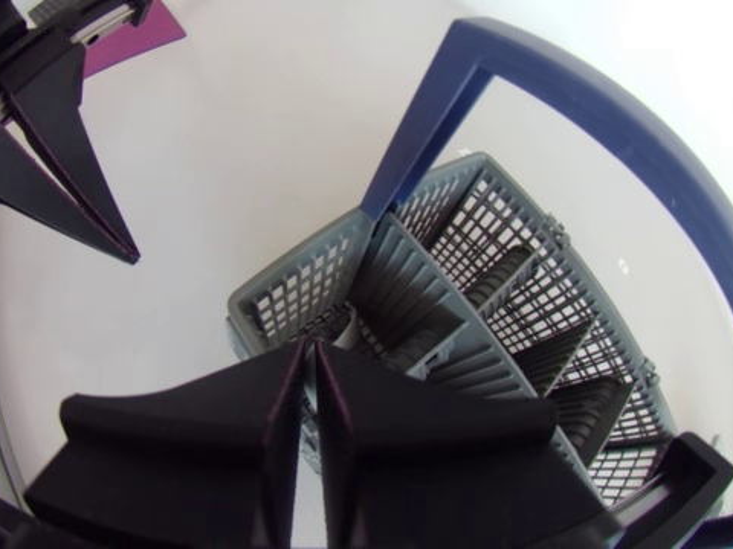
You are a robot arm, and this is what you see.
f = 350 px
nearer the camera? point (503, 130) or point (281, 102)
point (281, 102)
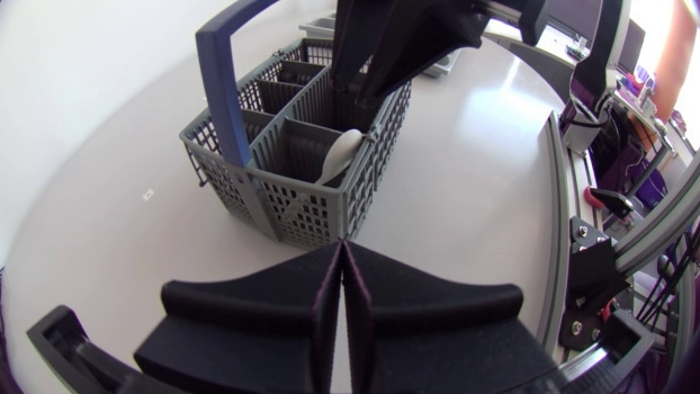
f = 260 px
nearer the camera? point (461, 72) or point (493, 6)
point (493, 6)
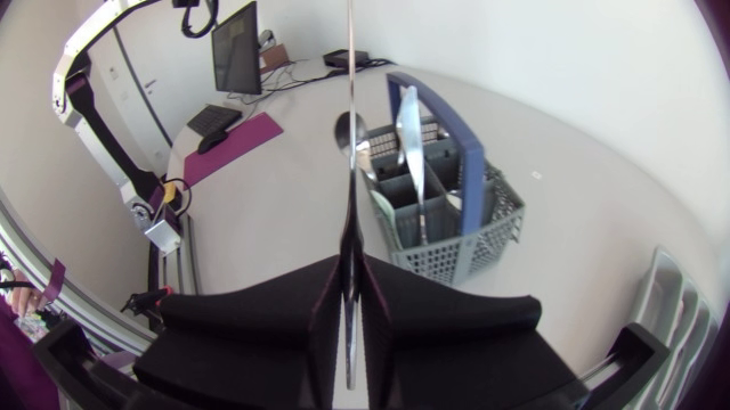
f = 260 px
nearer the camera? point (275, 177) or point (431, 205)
point (431, 205)
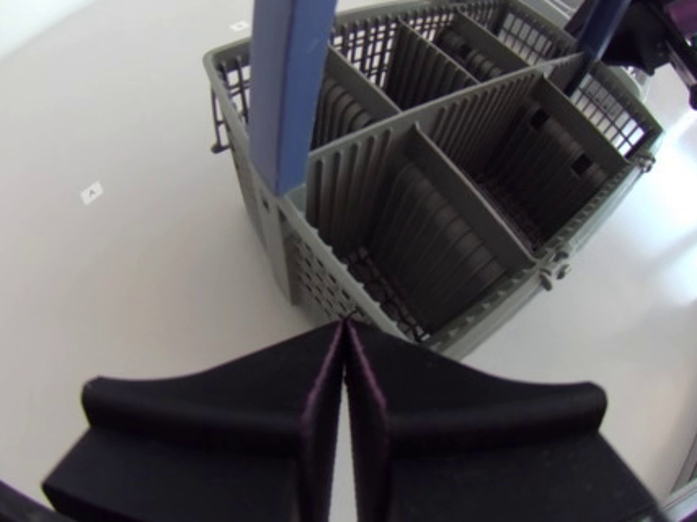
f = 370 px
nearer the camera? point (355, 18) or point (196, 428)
point (196, 428)
